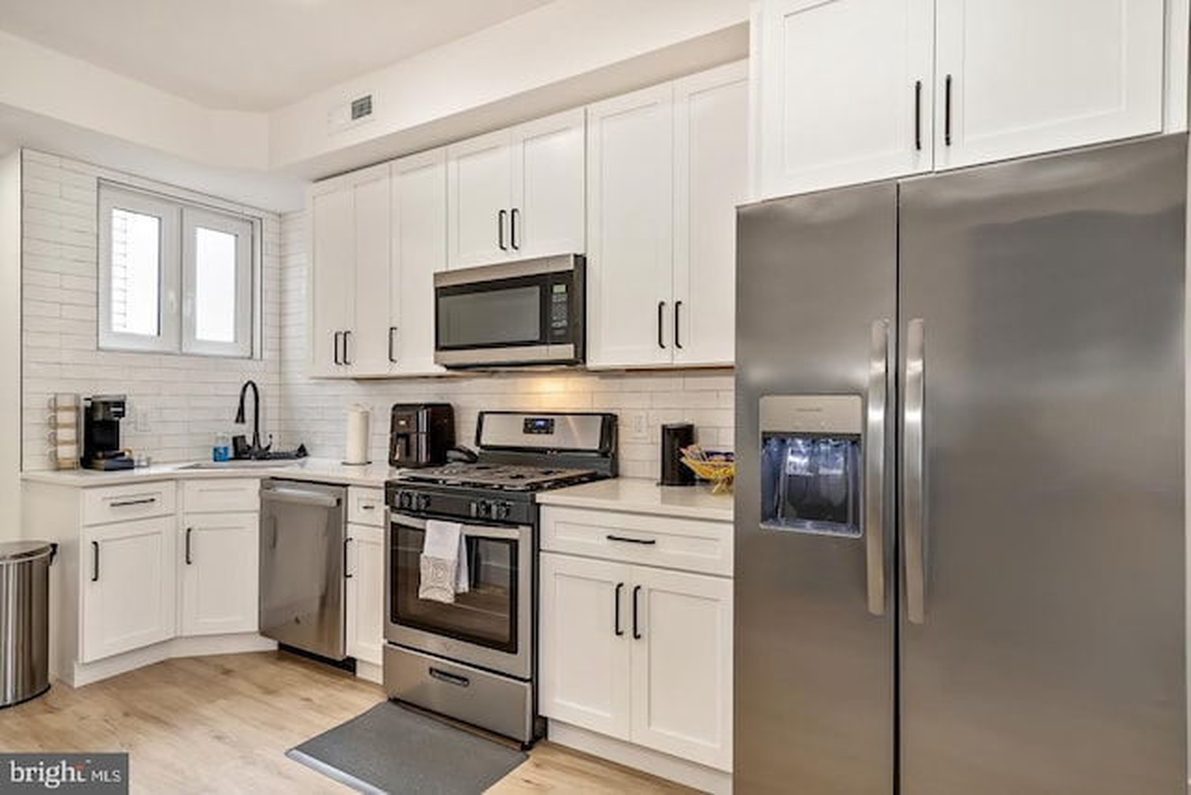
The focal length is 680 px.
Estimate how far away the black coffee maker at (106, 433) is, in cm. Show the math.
Endpoints: (106, 395), (106, 470)
Physical span ≈ 36.9 cm
Apparent span = 470 − 395 = 75 px
Depth = focal length × physical span / apparent span = 680 × 36.9 / 75 = 334.6 cm
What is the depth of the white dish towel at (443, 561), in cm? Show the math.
Endpoints: (447, 521), (443, 603)
Physical span ≈ 31.4 cm
Apparent span = √((447 − 443)² + (603 − 521)²) = 82 px
Depth = focal length × physical span / apparent span = 680 × 31.4 / 82 = 260.4 cm
